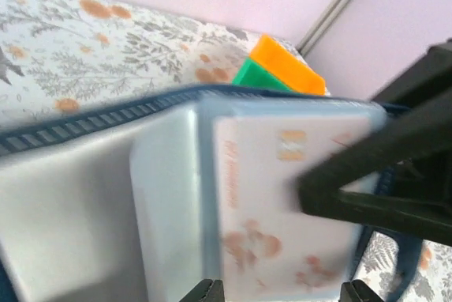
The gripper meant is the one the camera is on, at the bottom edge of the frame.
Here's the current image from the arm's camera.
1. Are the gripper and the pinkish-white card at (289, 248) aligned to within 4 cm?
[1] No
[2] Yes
[2]
